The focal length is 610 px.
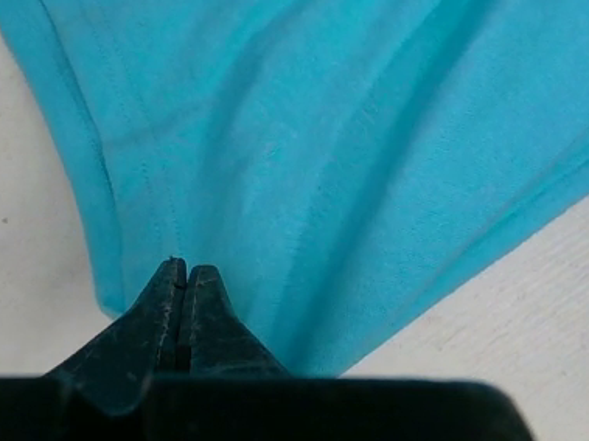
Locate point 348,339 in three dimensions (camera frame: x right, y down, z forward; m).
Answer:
(0.021, 0.048, 0.251)

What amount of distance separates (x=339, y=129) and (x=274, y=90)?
28 mm

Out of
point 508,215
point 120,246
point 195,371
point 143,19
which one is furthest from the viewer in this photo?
point 508,215

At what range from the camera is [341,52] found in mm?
220

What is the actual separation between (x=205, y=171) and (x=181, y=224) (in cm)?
2.2

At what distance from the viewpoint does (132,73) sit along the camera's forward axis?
212 mm

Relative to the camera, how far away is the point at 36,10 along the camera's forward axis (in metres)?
0.206

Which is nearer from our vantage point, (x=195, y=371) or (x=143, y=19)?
(x=195, y=371)

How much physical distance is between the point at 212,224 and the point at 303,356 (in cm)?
6.8

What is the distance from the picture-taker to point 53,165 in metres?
0.226

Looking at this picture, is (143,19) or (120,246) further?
(120,246)

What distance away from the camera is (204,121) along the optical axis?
0.219m

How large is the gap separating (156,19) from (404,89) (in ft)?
0.305

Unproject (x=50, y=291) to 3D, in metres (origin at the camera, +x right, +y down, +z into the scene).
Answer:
(-0.100, 0.029, 0.240)

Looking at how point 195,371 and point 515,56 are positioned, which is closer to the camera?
point 195,371

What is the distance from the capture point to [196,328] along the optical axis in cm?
10.0

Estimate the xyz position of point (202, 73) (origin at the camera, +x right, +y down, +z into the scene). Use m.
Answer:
(-0.033, -0.052, 0.215)

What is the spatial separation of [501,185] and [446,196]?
22 mm

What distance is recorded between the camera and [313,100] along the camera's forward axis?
8.76 inches

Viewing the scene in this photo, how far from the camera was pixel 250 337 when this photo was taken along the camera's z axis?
9.7 cm

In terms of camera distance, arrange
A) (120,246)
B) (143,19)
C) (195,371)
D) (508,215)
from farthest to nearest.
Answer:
(508,215) > (120,246) > (143,19) > (195,371)

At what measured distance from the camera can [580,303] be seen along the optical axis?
10.75 inches

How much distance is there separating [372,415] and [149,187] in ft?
0.646
